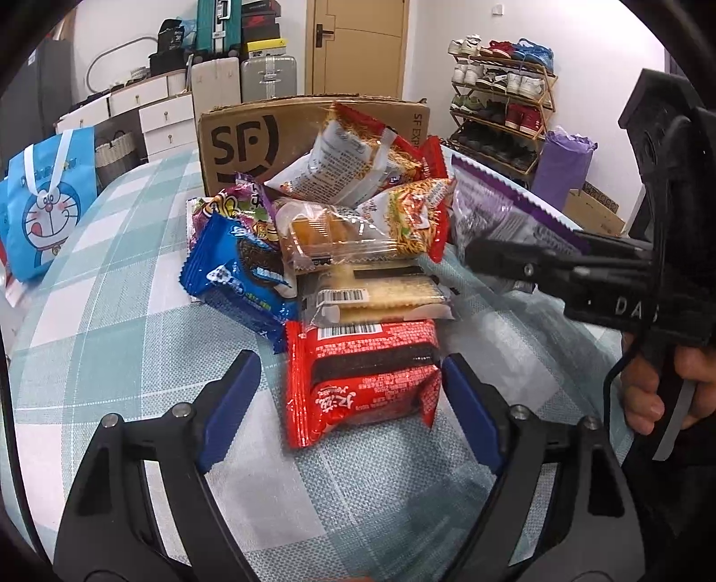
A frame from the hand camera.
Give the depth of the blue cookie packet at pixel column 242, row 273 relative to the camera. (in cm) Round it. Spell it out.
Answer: Thirteen centimetres.
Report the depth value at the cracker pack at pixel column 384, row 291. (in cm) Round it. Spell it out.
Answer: Fourteen centimetres.
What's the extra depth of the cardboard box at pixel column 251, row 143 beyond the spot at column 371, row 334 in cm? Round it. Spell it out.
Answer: Six centimetres.
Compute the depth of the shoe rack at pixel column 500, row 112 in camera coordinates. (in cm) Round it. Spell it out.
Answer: One hundred twenty-six centimetres.
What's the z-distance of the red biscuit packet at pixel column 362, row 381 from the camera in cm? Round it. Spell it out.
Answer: Eleven centimetres.
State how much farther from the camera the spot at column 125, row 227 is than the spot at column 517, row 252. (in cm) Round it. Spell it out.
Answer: Thirteen centimetres.
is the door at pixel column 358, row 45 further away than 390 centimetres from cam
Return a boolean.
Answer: False
